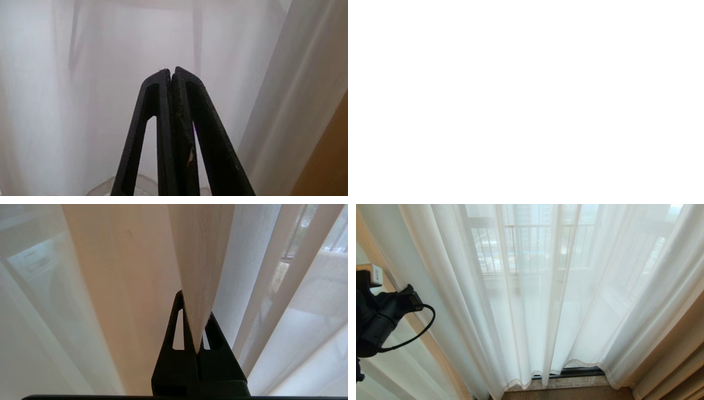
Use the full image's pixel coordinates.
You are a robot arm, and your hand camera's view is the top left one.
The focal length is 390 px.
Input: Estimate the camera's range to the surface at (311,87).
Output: around 67.8 centimeters
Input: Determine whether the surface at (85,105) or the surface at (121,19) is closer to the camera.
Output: the surface at (121,19)
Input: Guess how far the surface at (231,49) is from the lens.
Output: around 76.7 centimeters
